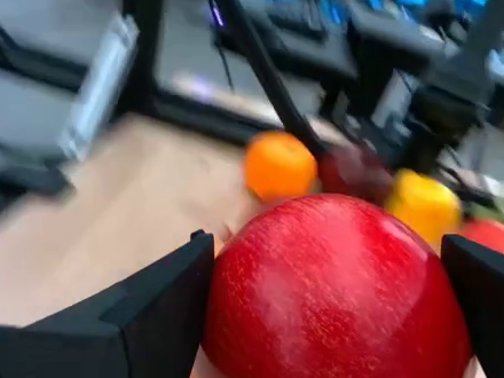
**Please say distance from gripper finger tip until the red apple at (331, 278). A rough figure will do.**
Around 3 centimetres to the red apple at (331, 278).

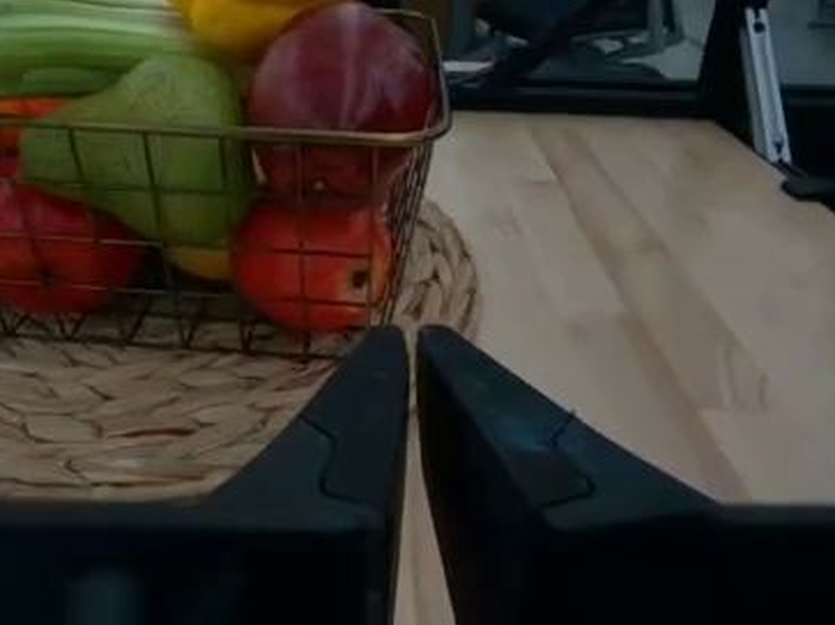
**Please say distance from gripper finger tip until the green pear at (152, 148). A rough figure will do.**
Around 21 centimetres to the green pear at (152, 148).

